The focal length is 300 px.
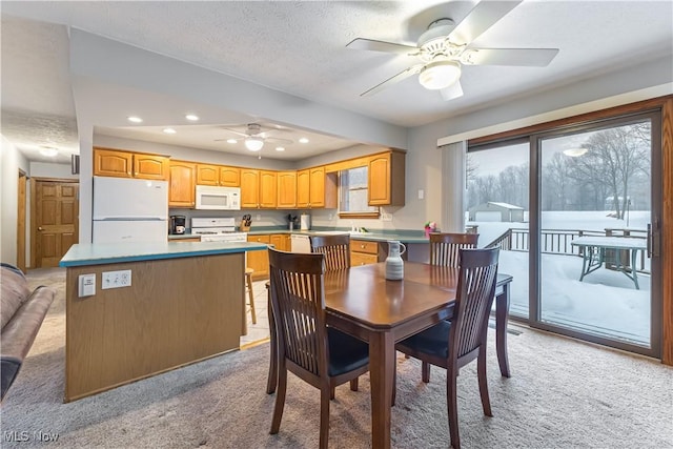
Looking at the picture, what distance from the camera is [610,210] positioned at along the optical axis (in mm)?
2762

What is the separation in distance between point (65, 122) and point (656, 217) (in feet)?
21.7

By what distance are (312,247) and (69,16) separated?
2202mm

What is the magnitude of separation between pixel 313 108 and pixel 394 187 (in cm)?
163

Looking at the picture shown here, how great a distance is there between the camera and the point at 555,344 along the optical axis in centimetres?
275

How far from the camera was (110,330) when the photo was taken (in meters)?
1.99

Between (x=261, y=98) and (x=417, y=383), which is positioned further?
(x=261, y=98)

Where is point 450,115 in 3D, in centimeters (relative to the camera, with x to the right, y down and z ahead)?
(143, -137, 374)

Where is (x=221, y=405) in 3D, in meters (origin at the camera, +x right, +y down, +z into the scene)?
(-0.70, 1.11, 1.82)

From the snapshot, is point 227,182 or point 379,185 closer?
point 379,185

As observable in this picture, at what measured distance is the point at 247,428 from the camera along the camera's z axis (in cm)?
162

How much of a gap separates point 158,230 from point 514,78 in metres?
4.40

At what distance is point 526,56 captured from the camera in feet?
5.99

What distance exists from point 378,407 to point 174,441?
3.64 ft

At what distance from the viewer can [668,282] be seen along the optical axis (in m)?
2.39

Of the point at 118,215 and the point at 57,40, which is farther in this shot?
the point at 118,215

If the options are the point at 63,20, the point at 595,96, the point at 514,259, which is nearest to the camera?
the point at 63,20

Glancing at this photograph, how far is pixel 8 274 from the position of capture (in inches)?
51.5

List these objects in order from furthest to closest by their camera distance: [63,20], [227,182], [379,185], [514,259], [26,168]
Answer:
1. [26,168]
2. [227,182]
3. [379,185]
4. [514,259]
5. [63,20]

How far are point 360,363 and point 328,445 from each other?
1.45 ft

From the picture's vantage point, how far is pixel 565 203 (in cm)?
302

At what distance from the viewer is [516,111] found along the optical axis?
3236 mm

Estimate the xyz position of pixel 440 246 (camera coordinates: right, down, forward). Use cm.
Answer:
(96, 21, 277)
